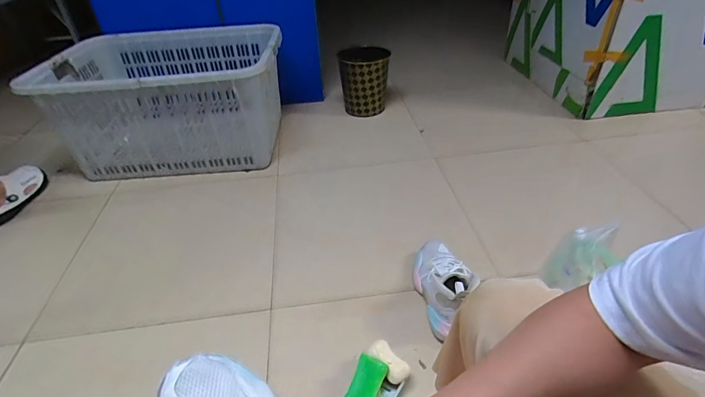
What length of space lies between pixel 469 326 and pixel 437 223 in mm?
1073

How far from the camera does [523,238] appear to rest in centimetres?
150.0

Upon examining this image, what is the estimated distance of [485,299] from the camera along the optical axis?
1.417ft

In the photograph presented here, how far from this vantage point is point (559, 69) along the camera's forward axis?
1850 millimetres

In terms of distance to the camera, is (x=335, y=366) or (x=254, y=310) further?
(x=254, y=310)

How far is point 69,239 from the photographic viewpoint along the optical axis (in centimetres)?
134.6

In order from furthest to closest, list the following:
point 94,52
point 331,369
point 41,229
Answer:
point 94,52
point 41,229
point 331,369

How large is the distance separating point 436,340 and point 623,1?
1422mm

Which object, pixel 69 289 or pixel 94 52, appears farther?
pixel 94 52

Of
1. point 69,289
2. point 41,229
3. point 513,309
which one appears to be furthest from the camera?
point 41,229

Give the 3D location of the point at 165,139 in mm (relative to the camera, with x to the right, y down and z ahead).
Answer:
(-700, -220, 1467)

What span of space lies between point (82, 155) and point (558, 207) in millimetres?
1831

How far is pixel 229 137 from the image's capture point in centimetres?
146.7

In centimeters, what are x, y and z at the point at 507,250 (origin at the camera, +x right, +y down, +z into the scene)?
(59.5, 20.0, 150.2)

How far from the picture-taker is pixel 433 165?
147.1 centimetres

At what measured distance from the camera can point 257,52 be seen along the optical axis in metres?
1.812

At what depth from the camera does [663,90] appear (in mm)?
1662

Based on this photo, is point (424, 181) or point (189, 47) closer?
point (424, 181)

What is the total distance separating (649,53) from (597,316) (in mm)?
1723

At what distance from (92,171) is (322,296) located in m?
1.139

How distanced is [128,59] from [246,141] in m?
0.845

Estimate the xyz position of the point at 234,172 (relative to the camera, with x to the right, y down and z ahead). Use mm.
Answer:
(-462, -101, 1529)

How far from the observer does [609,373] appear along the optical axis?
324mm
